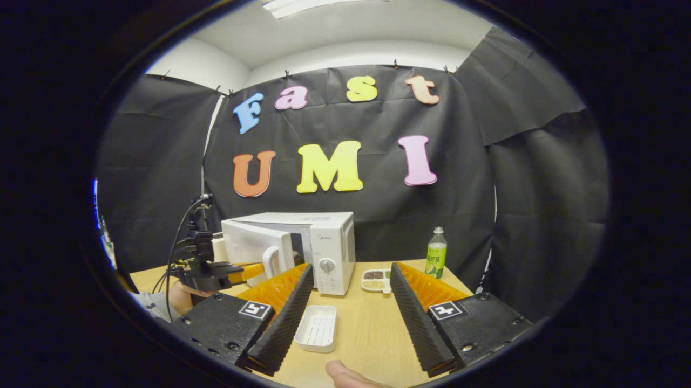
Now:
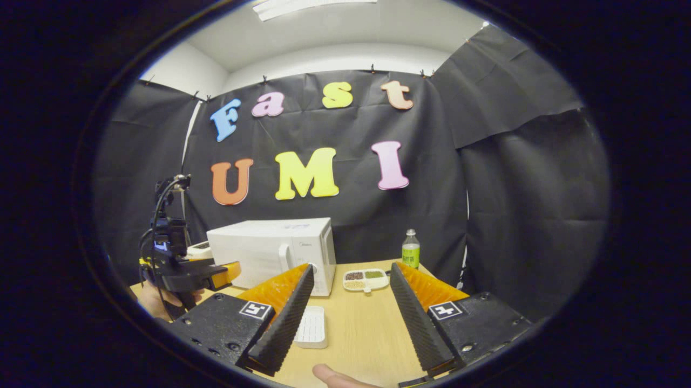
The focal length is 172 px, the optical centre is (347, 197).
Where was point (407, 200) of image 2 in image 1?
[435, 198]
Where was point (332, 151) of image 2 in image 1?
[357, 144]
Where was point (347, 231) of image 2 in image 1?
[371, 227]
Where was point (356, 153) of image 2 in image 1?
[382, 147]
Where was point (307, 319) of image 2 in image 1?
[316, 319]
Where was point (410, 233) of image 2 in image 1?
[438, 230]
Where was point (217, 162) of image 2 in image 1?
[239, 154]
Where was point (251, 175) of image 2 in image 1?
[273, 167]
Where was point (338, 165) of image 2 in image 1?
[363, 158]
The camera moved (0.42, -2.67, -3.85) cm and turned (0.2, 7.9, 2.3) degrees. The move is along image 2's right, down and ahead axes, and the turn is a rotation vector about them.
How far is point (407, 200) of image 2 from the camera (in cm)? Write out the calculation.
Match in image 1: (435, 198)
Lens distortion: too large to triangulate
Estimated depth ≈ 84.7 cm
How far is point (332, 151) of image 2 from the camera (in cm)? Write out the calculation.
Match in image 1: (357, 144)
Lens distortion: too large to triangulate
Estimated depth ≈ 90.0 cm
